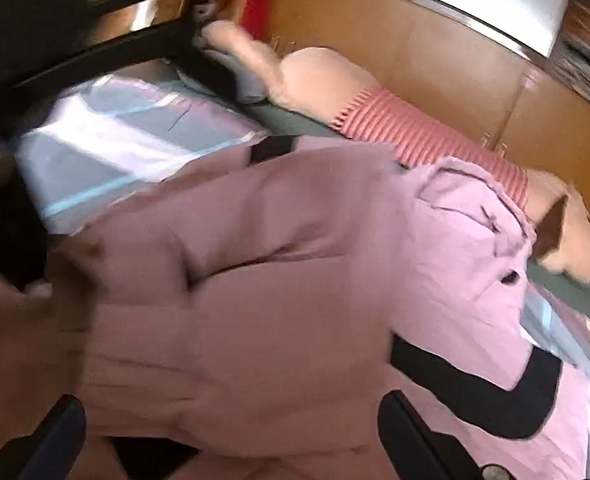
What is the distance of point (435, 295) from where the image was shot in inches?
15.58

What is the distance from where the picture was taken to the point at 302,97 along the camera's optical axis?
1.028m

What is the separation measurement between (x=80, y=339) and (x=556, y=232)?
0.989 meters

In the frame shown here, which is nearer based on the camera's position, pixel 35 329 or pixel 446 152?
pixel 35 329

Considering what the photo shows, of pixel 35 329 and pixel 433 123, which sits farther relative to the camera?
pixel 433 123

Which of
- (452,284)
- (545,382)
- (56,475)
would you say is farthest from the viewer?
(452,284)

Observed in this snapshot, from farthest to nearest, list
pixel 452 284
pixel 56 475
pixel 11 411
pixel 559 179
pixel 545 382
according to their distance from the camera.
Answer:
pixel 559 179
pixel 452 284
pixel 545 382
pixel 11 411
pixel 56 475

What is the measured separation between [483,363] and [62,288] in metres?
0.320

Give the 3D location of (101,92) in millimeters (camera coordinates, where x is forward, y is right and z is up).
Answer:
(678, -375, 312)

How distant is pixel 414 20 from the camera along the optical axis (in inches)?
42.97

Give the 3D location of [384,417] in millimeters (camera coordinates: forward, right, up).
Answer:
(106, 28, -52)

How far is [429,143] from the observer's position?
974 mm

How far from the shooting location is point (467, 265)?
16.87 inches

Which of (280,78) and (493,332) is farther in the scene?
(280,78)

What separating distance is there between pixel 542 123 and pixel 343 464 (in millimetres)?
1256

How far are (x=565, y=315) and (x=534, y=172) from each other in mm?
502

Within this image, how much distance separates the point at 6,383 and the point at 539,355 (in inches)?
16.41

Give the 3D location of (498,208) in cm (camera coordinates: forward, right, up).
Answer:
(63.6, 36.9, 6.6)

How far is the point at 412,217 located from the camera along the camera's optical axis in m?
0.463

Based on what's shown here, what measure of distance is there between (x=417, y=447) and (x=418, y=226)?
0.398 m

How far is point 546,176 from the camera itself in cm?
91.5

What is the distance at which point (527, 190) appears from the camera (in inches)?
34.67

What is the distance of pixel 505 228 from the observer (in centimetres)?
60.4
